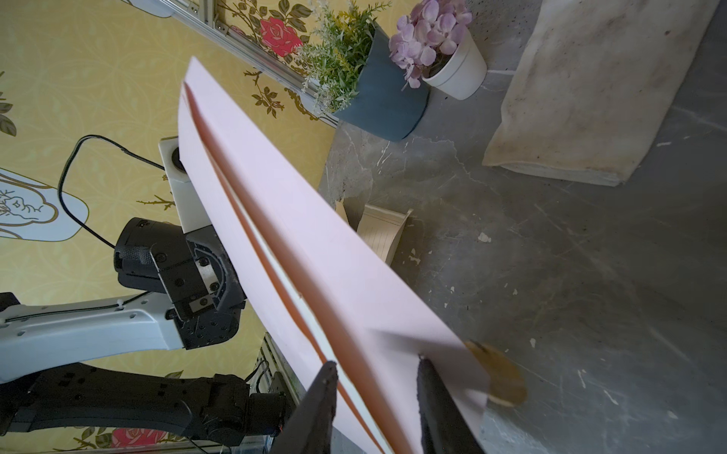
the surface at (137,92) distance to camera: 60 centimeters
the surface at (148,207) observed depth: 63 centimeters
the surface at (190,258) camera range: 21 centimeters
